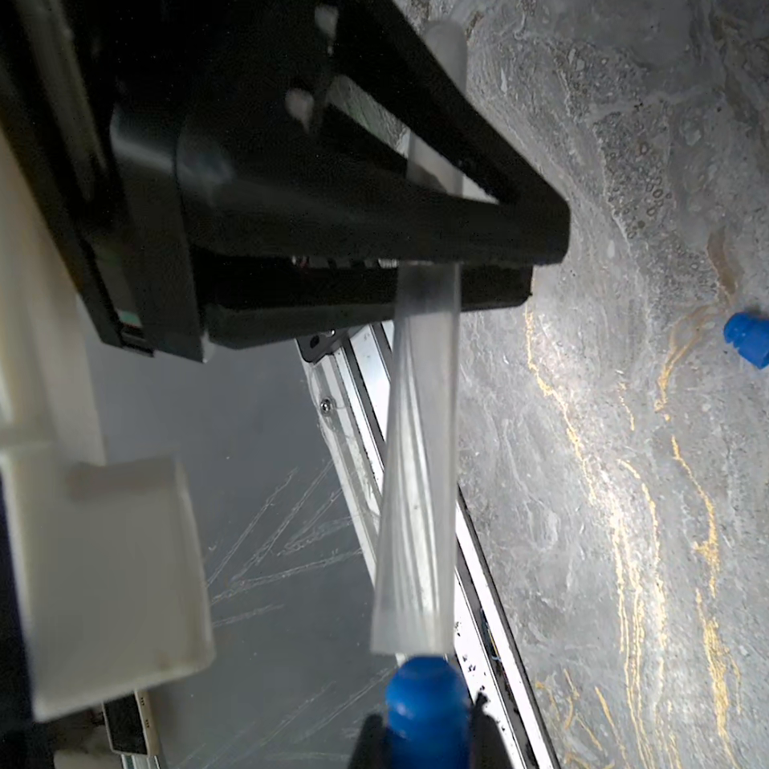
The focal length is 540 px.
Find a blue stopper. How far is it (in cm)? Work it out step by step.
Pixel: (429, 693)
Opposite edges: (390, 747), (468, 741)
Apparent size = sqrt((468 - 390)^2 + (747 - 741)^2) = 78 px
Real size ≈ 1.2 cm
Depth = focal length * real size / apparent size = 540 * 1.2 / 78 = 8.3 cm
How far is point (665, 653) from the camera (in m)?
0.25
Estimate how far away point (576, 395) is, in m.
0.27
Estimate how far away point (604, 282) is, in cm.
25.6
